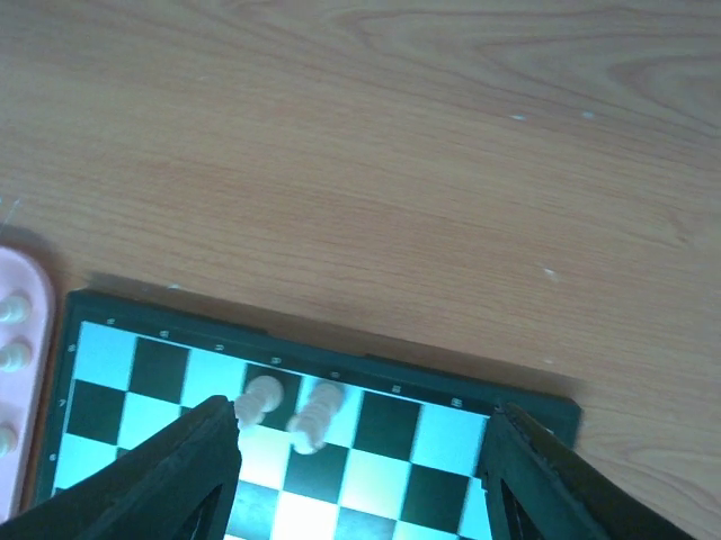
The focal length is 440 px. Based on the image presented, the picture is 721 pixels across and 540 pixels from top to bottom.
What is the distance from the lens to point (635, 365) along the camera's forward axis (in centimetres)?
23.0

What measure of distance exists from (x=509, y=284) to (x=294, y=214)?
0.402ft

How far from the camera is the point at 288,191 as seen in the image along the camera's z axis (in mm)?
245

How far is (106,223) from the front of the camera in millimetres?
256

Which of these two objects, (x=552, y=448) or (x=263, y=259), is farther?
(x=263, y=259)

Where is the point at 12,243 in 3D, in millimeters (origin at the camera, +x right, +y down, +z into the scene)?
(-209, -15, 262)

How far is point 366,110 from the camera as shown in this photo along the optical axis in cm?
24.0

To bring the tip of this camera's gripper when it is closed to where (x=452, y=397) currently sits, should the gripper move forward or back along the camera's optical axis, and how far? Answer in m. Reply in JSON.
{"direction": "forward", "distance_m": 0.127}

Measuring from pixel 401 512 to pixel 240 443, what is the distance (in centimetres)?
9.2

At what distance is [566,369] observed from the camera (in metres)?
0.233

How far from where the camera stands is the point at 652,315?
228 mm

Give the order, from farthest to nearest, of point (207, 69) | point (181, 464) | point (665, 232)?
point (207, 69)
point (665, 232)
point (181, 464)

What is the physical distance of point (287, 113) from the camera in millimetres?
244

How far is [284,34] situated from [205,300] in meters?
0.156

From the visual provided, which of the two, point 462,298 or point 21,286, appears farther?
point 21,286

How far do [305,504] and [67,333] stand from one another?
6.34 inches

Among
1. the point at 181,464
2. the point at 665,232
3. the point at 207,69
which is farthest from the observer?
the point at 207,69

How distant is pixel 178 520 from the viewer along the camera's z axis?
0.225 feet

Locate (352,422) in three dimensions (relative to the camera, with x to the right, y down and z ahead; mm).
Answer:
(-5, 79, 228)

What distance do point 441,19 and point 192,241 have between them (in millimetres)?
183

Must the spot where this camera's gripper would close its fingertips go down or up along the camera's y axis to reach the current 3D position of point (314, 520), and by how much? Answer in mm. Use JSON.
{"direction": "down", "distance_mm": 99}

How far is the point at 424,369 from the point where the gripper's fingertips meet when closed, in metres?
0.140

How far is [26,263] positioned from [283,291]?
14.6 cm

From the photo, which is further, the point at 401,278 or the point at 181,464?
the point at 401,278

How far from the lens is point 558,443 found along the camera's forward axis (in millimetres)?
72

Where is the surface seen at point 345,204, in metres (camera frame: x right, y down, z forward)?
(-0.009, -0.036, 0.242)

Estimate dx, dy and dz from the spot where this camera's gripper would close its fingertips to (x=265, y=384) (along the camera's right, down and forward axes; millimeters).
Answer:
(-49, 24, 127)
